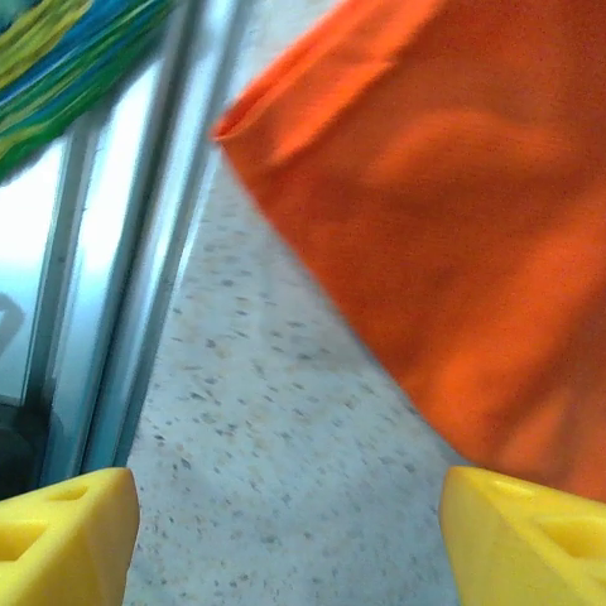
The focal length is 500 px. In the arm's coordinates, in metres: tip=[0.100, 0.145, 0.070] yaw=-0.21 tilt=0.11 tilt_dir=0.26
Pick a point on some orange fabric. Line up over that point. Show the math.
Orange fabric: at (465, 160)
Spot straight below the gripper: (267, 339)
Gap right in the picture: about 0.054 m
Gap up in the picture: about 0.051 m
Picture right, in the arm's axes = (cos(yaw), sin(yaw)) = (cos(-0.21), sin(-0.21)) = (0.978, -0.208)
Picture up, in the arm's axes = (-sin(yaw), cos(yaw)) = (0.208, 0.978)
Move = gap right * picture right + gap up * picture up = 0.054 * (0.978, -0.208) + 0.051 * (0.208, 0.978) = (0.063, 0.039) m
Target = tip + move = (0.100, 0.145) + (0.063, 0.039) = (0.163, 0.184) m
Length of the move = sqrt(0.063^2 + 0.039^2) = 0.074 m
Already lined up (within 0.02 m)? 0.074 >= 0.02, so no
